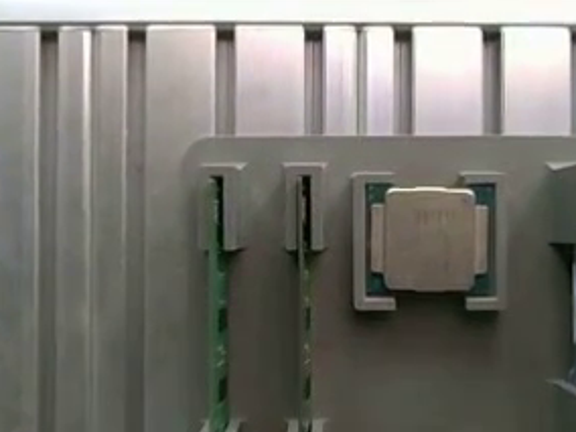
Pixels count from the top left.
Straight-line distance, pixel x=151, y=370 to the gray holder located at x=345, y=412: 8.7 cm.
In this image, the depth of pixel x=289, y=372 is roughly 34.8 cm.
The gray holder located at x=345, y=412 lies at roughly 34.7 cm from the camera.
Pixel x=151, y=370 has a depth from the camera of 35.3 cm.
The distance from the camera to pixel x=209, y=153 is 35.2 cm.
